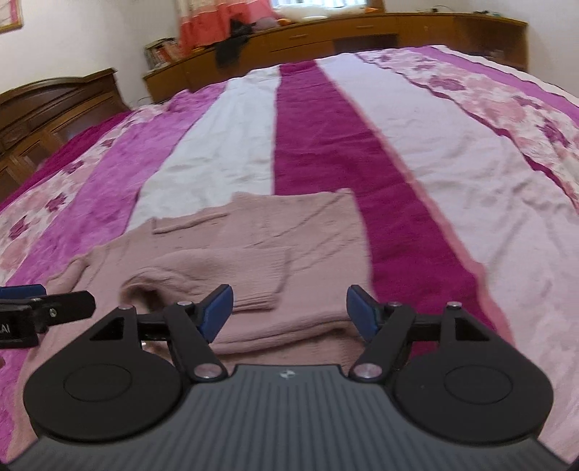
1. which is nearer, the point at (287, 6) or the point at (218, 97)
The point at (218, 97)
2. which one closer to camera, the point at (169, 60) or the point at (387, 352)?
The point at (387, 352)
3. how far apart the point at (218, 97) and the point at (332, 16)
160 cm
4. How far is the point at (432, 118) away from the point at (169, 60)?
253 cm
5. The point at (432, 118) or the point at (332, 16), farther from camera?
The point at (332, 16)
